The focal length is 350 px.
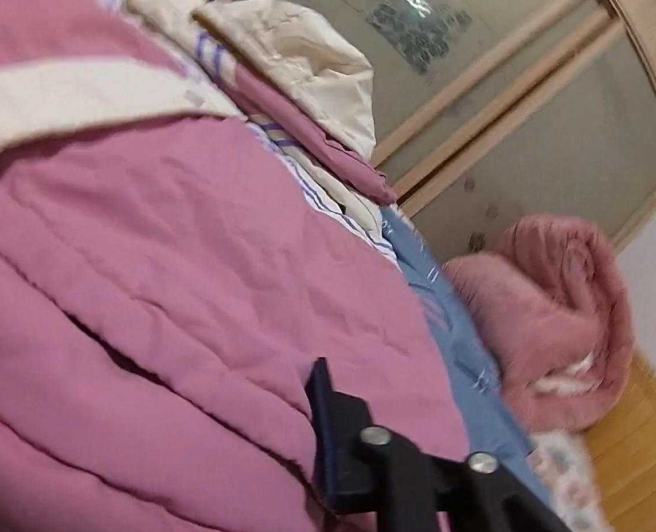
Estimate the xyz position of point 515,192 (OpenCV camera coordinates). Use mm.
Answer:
(724, -283, 1202)

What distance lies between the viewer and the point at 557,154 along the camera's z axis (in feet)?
3.681

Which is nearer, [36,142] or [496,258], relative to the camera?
[36,142]

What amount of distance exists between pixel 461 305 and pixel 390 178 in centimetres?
54.9

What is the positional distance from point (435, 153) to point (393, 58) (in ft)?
1.204

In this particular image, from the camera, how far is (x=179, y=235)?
107 millimetres

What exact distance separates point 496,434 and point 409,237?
621 millimetres

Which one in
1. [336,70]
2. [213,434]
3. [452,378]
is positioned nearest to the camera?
[213,434]

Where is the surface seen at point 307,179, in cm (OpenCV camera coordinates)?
(-1.9, -8.2, 32.9)

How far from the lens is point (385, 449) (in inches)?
2.80

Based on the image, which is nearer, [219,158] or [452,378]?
[219,158]

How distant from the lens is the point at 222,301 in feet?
0.323

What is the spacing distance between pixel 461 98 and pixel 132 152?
1252 millimetres

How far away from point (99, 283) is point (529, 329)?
2.682 feet

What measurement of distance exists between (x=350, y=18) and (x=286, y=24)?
0.790m

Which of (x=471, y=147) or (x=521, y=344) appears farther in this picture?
(x=471, y=147)

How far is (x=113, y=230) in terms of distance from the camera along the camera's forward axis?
3.41 inches

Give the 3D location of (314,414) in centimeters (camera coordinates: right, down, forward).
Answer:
(-0.3, 3.9, 8.8)

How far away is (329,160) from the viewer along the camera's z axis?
14.06 inches

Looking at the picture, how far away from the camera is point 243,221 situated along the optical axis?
0.455 feet

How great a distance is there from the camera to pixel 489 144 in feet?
3.703

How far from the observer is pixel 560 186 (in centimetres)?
117.6

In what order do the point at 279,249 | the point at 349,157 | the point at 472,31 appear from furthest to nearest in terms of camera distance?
1. the point at 472,31
2. the point at 349,157
3. the point at 279,249
